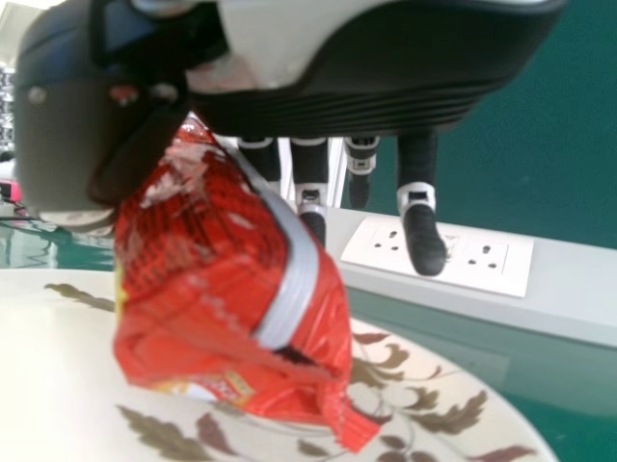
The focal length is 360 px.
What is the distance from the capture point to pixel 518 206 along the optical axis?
16.73 inches

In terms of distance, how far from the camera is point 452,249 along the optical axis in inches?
15.91

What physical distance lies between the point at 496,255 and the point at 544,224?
8.9cm

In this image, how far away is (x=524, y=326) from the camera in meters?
0.322

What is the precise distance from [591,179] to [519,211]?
0.334 feet

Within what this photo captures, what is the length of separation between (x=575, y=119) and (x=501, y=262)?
219 mm

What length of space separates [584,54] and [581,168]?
0.165m

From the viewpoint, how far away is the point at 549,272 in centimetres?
34.5

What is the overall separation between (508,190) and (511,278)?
0.139 metres

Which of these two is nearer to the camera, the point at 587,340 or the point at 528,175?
the point at 587,340

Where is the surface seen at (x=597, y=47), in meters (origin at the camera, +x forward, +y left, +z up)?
(0.372, -0.364, 0.250)

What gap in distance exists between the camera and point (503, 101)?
0.446 meters

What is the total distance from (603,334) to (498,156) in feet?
0.853

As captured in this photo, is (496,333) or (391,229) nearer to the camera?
(496,333)

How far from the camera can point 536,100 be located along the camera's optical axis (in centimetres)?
42.1

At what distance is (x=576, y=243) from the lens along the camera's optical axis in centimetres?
36.8

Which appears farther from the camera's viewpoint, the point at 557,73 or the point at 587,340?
the point at 557,73

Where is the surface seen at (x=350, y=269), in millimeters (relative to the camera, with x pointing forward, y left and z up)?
(426, -26, -44)

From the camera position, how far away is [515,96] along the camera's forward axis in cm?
43.7

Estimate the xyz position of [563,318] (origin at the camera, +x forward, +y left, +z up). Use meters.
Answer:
(0.300, -0.224, -0.083)

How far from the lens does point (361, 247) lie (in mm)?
448
